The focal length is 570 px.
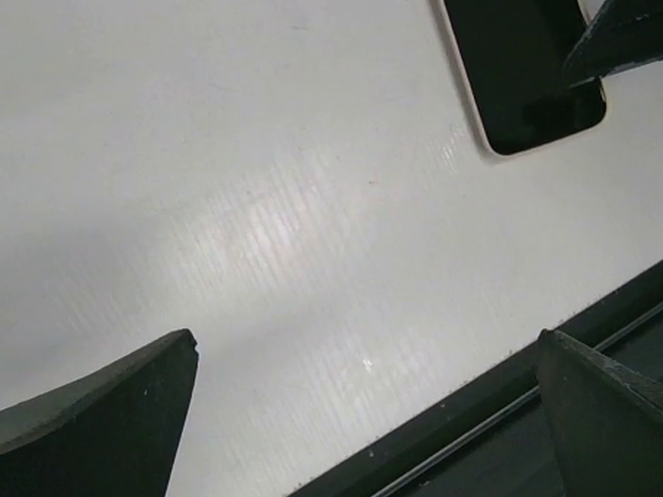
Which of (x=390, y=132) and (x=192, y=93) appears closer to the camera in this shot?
(x=192, y=93)

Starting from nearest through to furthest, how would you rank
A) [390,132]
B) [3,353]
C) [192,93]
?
[3,353]
[192,93]
[390,132]

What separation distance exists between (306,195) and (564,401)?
0.690ft

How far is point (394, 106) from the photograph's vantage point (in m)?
0.332

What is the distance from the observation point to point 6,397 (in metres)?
0.264

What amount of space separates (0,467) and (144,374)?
0.044 m

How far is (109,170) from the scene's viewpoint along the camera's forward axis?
282 mm

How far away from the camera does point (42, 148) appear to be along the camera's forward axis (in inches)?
10.74

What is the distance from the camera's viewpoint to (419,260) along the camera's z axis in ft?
1.096

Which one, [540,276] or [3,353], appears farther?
[540,276]

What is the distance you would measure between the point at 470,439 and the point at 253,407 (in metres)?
0.137

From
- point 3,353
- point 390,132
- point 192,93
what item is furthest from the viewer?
point 390,132

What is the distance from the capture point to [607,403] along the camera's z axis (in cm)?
10.1

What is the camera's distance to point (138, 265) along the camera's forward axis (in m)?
0.284

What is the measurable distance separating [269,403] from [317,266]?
3.05 inches

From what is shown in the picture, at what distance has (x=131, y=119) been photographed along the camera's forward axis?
0.286 m

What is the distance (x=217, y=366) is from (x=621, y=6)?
281 millimetres

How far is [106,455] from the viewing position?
0.101m

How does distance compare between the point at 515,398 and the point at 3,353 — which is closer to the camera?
the point at 3,353

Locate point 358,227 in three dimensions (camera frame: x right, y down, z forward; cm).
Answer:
(1.6, -1.2, 32.2)

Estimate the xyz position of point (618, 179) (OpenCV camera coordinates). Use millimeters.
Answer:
(200, -48, 386)

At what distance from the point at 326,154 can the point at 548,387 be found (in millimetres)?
210

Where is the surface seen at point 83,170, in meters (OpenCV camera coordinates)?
(-0.116, -0.036, 0.278)
